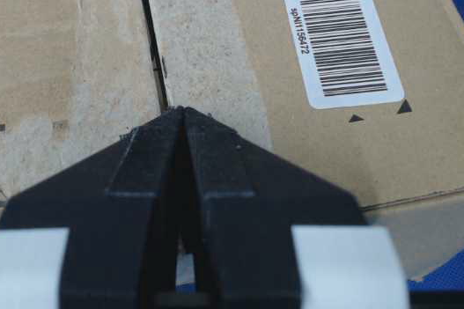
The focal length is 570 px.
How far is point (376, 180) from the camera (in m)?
0.155
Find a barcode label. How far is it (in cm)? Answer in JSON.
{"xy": [349, 69], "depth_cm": 17.4}
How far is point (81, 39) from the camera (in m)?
0.188
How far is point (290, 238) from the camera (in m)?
0.082
